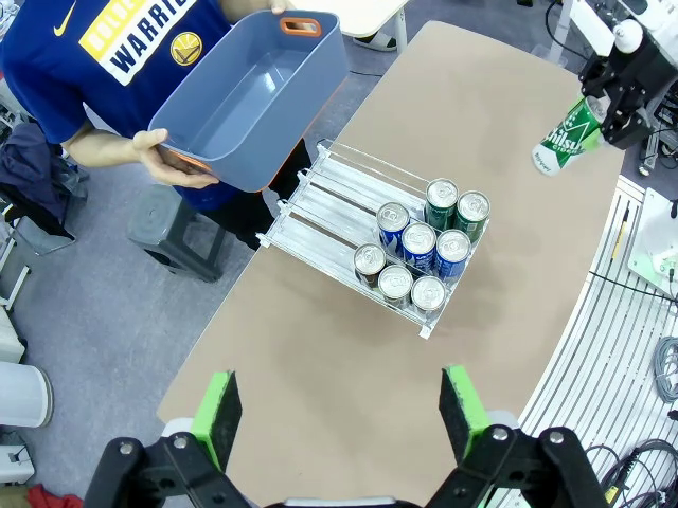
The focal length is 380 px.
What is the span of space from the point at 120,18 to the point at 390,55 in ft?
6.293

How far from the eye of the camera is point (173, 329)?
1.722m

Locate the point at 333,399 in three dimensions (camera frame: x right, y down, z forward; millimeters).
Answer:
(-13, 255, 650)

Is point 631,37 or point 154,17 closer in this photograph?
point 631,37

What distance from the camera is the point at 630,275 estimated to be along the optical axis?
71.4 centimetres

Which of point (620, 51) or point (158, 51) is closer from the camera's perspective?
point (620, 51)

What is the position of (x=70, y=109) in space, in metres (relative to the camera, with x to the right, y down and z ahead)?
(-0.456, -0.249, 0.495)

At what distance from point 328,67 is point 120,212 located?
199.5 cm

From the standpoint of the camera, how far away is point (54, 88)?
44.1cm

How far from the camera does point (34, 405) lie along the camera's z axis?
1533mm

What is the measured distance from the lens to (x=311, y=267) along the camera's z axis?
73.3 cm

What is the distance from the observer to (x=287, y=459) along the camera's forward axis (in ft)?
2.066

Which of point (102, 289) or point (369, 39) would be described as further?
point (369, 39)

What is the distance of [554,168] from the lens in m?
0.461

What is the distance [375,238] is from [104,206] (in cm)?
205.9

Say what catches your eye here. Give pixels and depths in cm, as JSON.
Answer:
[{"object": "blue-grey tub", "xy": [251, 94], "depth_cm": 59.5}]

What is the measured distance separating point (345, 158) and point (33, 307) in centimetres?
243.0

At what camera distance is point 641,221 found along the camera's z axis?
0.730m
